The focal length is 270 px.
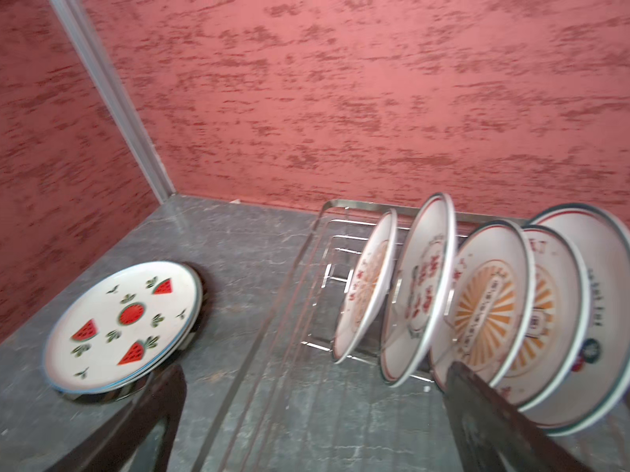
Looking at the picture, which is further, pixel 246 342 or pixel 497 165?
pixel 497 165

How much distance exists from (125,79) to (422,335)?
0.733m

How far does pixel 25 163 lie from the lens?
47.4 centimetres

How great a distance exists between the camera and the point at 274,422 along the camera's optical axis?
1.043ft

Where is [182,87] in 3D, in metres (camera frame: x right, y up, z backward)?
(-0.270, 0.285, -0.531)

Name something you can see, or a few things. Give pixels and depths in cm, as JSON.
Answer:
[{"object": "watermelon plate", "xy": [122, 327], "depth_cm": 39.8}]

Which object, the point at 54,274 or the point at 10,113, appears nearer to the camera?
the point at 10,113

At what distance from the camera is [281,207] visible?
64.9cm

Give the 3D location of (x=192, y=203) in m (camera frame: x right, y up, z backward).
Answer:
(-0.317, 0.078, -0.681)

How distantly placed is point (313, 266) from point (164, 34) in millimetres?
484

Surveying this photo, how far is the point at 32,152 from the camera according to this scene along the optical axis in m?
0.481

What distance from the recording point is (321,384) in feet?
1.124

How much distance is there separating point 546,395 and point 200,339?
403 mm

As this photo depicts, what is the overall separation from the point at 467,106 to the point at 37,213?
0.782 m

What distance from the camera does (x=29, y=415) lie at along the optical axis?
13.85 inches

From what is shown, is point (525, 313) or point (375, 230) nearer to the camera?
point (525, 313)

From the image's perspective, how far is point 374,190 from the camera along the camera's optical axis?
53.9 centimetres

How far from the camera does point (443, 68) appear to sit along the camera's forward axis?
0.372 meters
